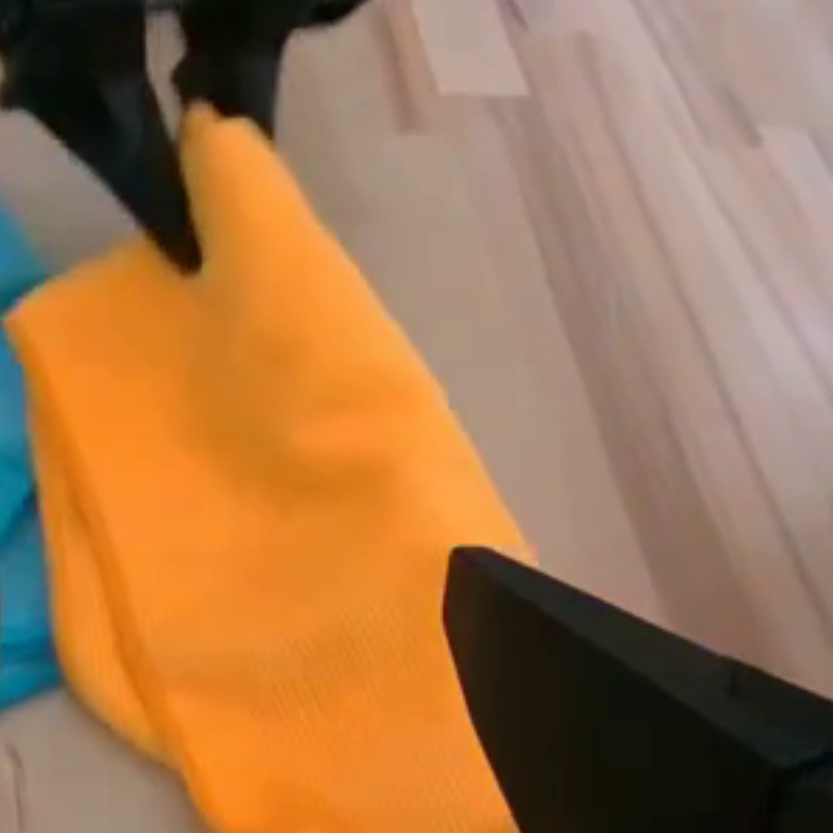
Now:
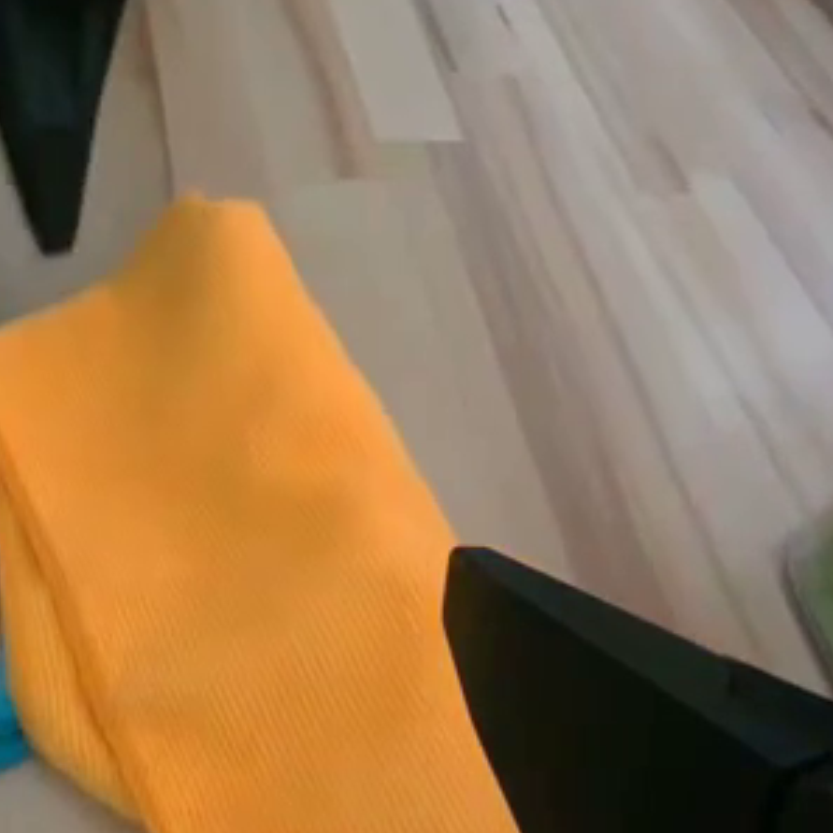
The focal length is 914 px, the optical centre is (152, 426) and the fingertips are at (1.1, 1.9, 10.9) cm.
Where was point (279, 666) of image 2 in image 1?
[315, 636]
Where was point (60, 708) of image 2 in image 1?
[101, 666]
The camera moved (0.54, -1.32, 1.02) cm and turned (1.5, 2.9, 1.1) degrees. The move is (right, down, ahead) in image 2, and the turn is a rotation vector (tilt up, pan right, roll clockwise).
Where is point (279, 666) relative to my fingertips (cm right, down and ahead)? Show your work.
In image 1: (315, 636)
Lens distortion: small
With the camera's turn undone = (315, 636) rotated by (-1.5, -2.9, -1.1) degrees = (273, 657)
Parallax in y = 657 - 666 = -9 px, too small to triangulate
Depth by eye ≈ 22.8 cm
Right of the camera = (x - centre x) · depth / focal length = (279 - 152) · 22.8 / 914 = 3.2 cm
Down from the camera = (y - centre y) · depth / focal length = (666 - 426) · 22.8 / 914 = 6.0 cm
From the fingertips = (right, down, depth) - fingertips = (3.2, 6.0, 22.8) - (1.1, 1.9, 10.9) = (2.1, 4.1, 11.9) cm
Would the fingertips close on that exact spot? no
